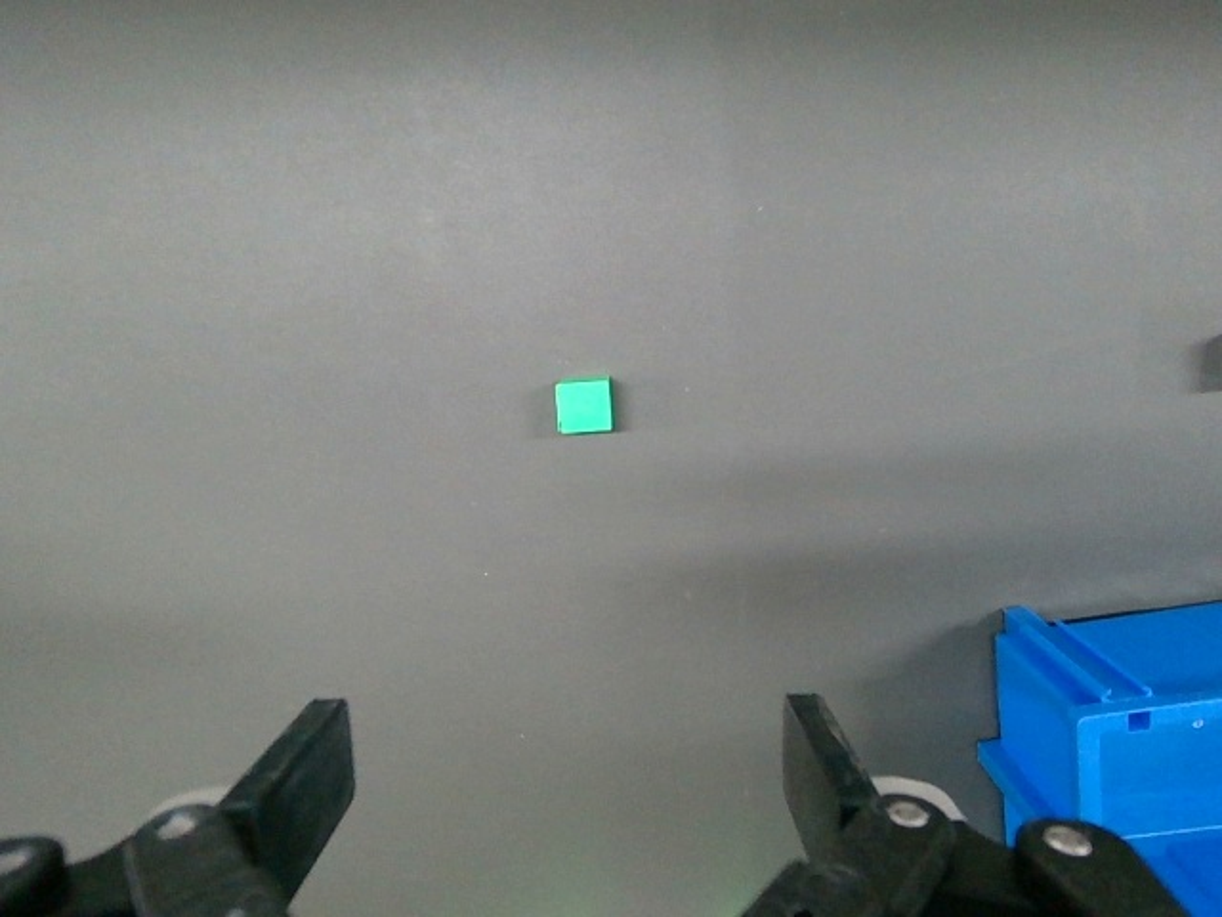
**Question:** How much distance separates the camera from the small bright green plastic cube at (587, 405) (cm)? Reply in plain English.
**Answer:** Maybe 54.3 cm.

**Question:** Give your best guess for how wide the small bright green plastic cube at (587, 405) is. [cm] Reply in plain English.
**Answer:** That'd be about 4.5 cm.

